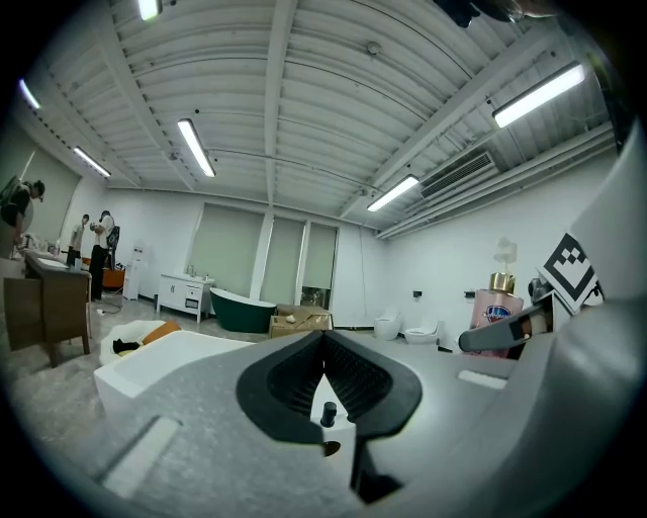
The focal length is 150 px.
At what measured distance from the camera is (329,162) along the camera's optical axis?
2.23 meters

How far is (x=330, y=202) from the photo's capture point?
3485 mm

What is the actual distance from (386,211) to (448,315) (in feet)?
8.38

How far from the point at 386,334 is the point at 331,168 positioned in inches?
133.30

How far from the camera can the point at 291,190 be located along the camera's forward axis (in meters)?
3.13

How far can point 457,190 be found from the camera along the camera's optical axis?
1890mm

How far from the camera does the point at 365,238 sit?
4.12 m

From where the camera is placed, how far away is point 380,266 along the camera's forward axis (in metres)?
4.08

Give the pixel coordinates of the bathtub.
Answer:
(167, 357)

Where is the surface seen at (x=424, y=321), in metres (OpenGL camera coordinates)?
(1.789, -1.146, -2.274)

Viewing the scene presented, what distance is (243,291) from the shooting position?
317.1 centimetres

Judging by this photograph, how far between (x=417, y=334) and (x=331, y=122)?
10.549 ft

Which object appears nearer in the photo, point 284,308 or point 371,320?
point 284,308

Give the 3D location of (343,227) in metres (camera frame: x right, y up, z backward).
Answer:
(0.561, 0.770, -3.998)

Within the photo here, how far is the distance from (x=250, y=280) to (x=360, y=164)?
319.9 cm

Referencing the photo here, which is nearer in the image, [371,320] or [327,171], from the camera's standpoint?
[327,171]

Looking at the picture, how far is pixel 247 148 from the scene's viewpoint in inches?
77.58

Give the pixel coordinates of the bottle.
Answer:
[495, 313]

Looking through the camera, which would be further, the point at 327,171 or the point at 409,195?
the point at 409,195
